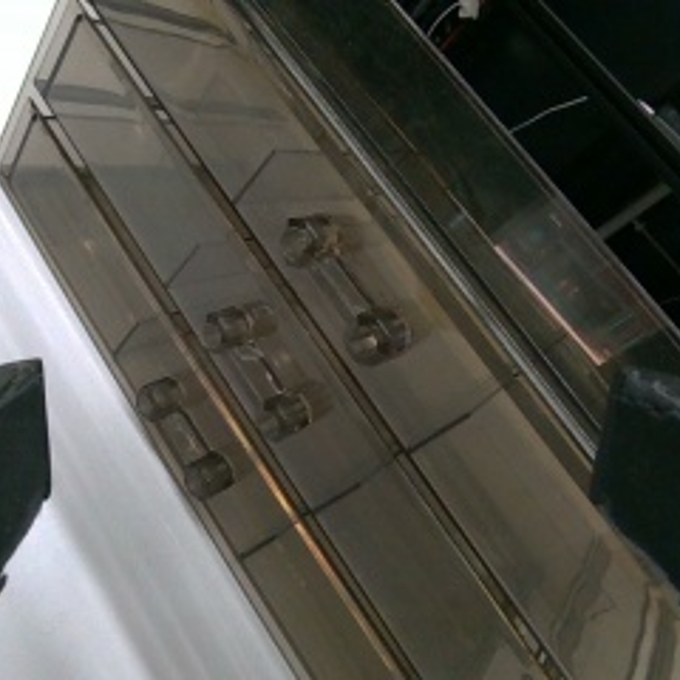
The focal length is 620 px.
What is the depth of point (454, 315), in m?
0.124
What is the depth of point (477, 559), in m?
0.130
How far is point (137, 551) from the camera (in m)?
0.163
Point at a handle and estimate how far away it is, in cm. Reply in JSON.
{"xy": [375, 332], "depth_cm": 12.6}
